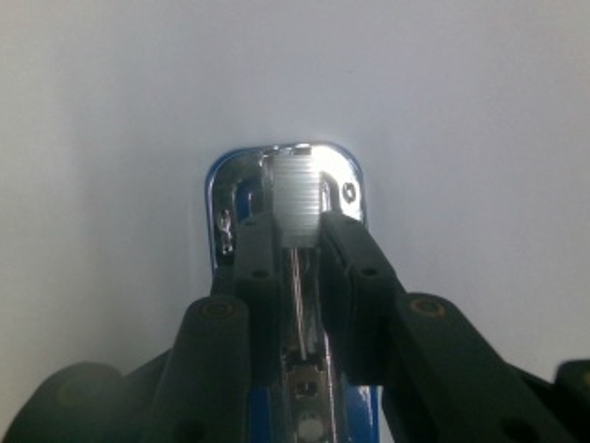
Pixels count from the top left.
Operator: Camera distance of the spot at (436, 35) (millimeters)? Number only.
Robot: 159
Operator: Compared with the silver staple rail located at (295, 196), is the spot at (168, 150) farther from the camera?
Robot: Yes.
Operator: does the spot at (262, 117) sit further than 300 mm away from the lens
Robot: No.
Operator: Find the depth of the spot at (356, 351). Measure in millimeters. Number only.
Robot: 76
